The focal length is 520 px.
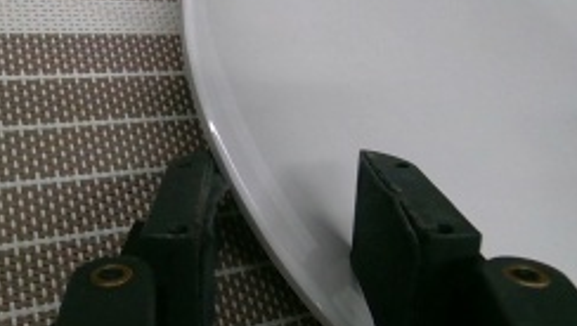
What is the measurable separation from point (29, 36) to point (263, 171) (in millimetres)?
65

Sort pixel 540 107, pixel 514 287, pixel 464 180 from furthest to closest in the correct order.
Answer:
pixel 540 107 → pixel 464 180 → pixel 514 287

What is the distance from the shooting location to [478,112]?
162mm

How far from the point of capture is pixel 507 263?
72 mm

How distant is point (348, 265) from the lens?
0.099 m

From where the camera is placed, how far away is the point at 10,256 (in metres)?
0.093

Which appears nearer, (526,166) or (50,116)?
(50,116)

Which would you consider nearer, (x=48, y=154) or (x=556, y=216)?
(x=48, y=154)

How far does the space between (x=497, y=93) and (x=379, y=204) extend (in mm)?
103

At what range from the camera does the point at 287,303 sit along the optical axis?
0.363 feet

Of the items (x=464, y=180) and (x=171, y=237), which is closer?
(x=171, y=237)

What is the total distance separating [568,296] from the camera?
0.066 m

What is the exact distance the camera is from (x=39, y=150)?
4.07 inches

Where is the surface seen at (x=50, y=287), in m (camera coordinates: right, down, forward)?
(-0.045, 0.024, 0.094)

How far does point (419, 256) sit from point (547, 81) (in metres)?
0.137

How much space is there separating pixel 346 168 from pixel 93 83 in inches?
2.40

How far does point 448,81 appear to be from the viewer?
0.162m

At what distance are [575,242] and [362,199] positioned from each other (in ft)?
0.285

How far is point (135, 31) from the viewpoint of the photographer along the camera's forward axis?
0.127 m

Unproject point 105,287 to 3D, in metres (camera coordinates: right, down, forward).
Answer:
(-0.024, 0.016, 0.064)

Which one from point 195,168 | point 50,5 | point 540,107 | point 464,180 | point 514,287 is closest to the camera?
point 514,287

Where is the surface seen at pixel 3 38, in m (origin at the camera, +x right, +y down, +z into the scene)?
(-0.064, -0.028, 0.111)

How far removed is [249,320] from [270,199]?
29 millimetres
